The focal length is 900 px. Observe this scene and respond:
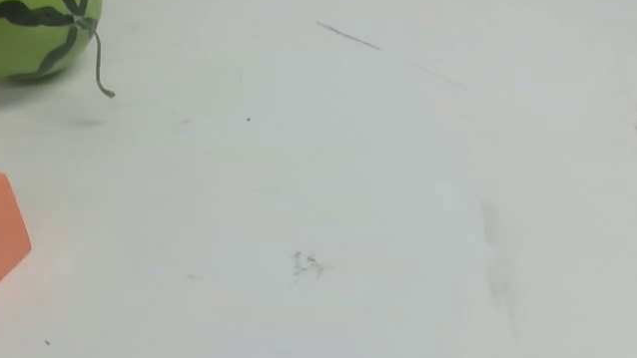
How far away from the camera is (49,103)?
390 millimetres

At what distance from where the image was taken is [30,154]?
36.2cm

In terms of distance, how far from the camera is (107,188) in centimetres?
34.0

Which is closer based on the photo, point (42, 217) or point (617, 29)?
point (42, 217)

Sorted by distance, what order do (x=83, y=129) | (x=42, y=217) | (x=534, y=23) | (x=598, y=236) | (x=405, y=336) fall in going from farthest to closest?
(x=534, y=23) > (x=83, y=129) > (x=42, y=217) > (x=598, y=236) > (x=405, y=336)

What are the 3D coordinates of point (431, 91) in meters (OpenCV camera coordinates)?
(0.046, -0.035, 0.372)

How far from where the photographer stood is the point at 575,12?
0.408 metres

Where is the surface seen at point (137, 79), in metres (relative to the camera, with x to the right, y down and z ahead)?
(-0.080, -0.044, 0.399)

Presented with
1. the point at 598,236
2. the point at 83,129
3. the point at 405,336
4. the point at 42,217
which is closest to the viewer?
the point at 405,336

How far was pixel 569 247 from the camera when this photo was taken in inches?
11.66

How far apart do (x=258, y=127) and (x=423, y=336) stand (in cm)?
12.7

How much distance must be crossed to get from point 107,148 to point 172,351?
11.5 cm

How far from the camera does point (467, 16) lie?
415 millimetres

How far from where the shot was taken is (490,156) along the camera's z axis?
1.102 feet

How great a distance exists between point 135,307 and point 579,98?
189 mm

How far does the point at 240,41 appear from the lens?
41.5 cm

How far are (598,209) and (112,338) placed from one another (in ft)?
0.545

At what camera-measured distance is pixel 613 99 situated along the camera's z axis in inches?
14.02

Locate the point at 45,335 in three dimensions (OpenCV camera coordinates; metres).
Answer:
(-0.088, 0.050, 0.285)

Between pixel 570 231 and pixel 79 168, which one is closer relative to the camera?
pixel 570 231

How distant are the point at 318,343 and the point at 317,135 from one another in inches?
4.18

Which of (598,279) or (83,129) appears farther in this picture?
(83,129)
